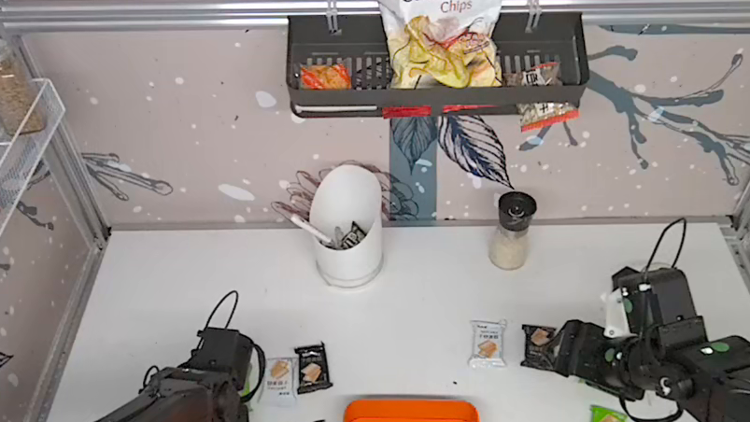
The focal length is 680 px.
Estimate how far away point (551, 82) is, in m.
0.918
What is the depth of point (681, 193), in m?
1.218
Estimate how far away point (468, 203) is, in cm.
124.8
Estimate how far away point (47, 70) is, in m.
1.032
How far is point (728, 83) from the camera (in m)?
1.089
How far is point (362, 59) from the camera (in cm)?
96.0
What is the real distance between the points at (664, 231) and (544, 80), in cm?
33.1
